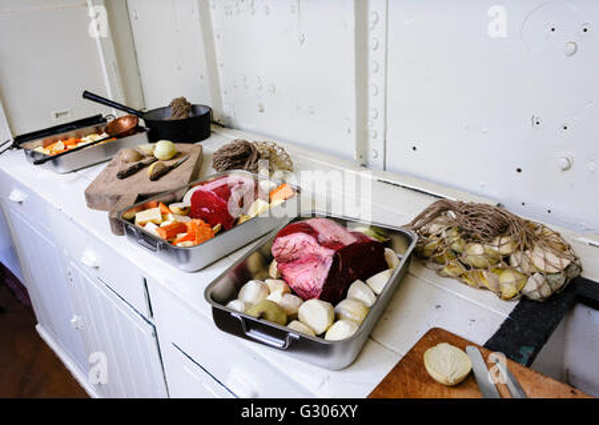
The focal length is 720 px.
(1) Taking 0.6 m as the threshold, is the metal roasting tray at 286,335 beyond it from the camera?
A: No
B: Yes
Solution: B
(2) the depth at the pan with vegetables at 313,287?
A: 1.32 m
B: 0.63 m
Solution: A
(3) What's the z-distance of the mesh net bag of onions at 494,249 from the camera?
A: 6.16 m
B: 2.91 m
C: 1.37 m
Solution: C
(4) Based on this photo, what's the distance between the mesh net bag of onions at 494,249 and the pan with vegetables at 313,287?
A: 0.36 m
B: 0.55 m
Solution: A
